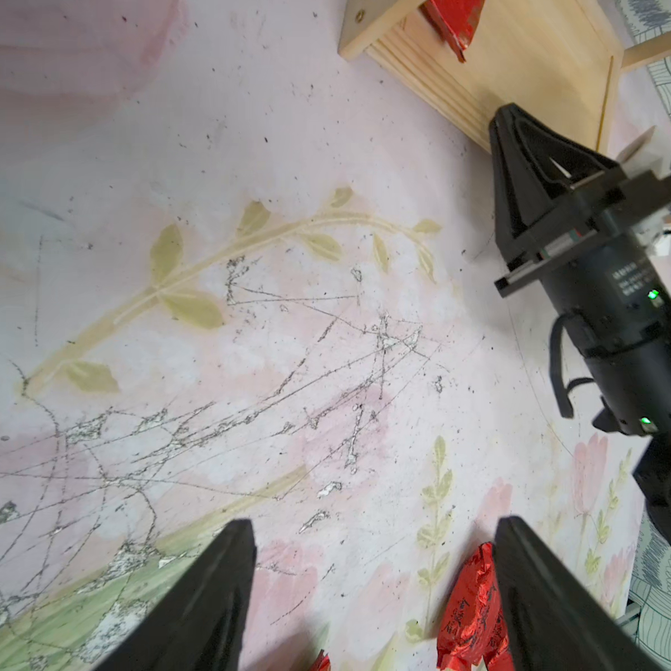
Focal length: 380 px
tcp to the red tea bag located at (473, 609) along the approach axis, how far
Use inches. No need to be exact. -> Approx. 4 inches
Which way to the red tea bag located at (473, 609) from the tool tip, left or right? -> Right
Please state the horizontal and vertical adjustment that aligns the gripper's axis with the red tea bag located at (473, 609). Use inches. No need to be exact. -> 3 inches to the right, 9 inches down
